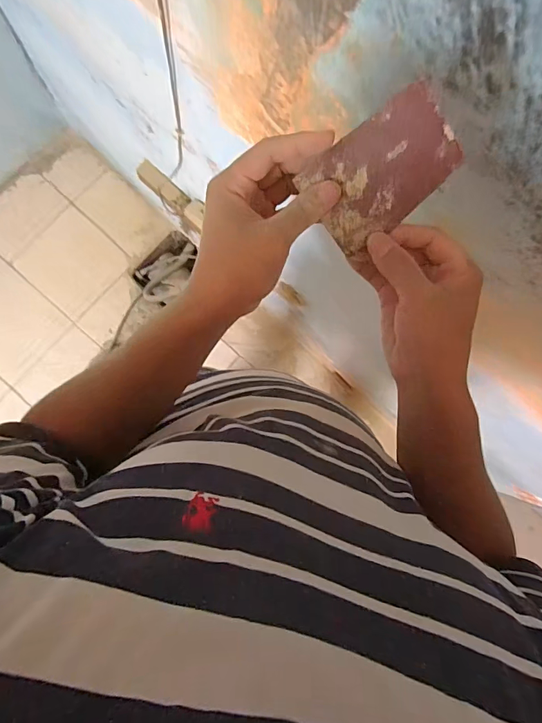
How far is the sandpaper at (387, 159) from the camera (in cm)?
29.6
